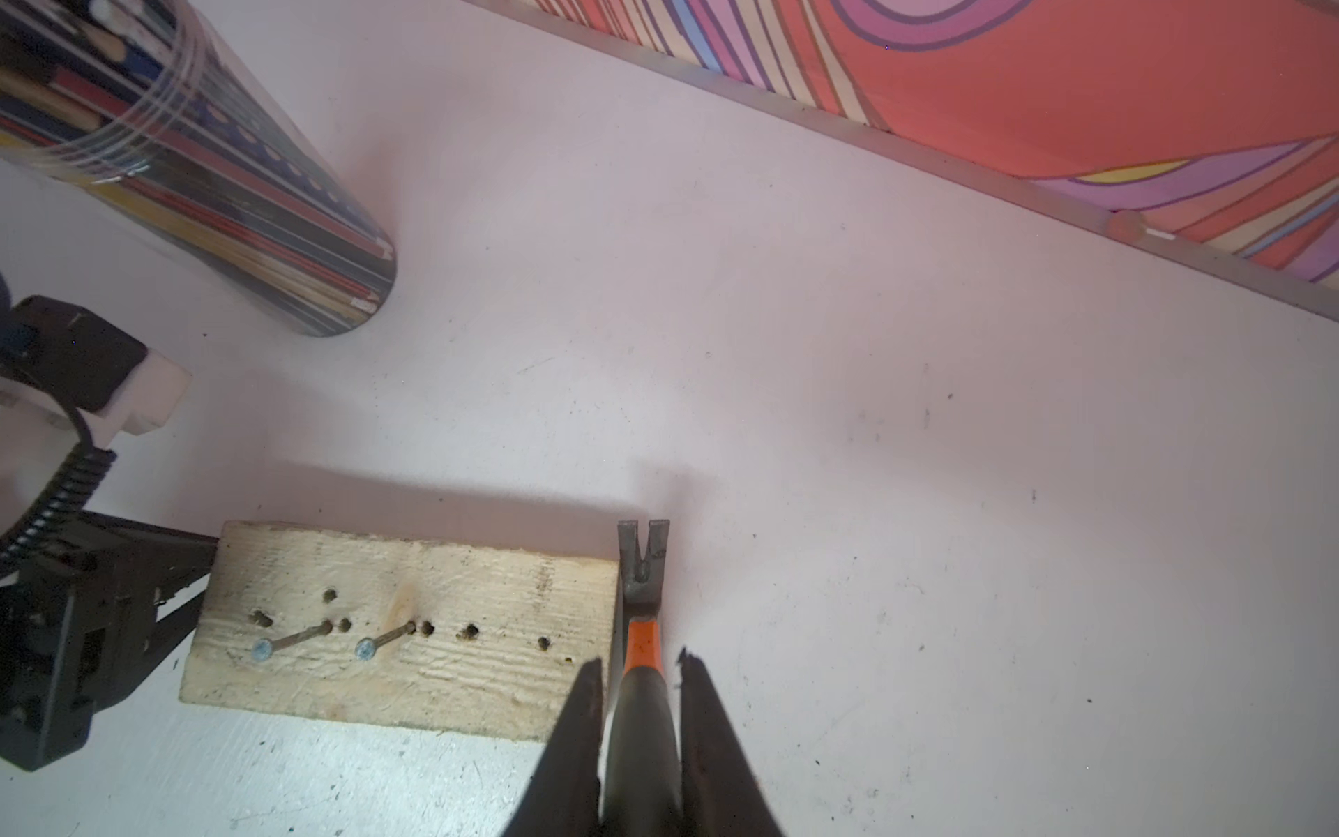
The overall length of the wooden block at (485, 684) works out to 197 mm.
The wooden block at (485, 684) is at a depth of 221 mm.
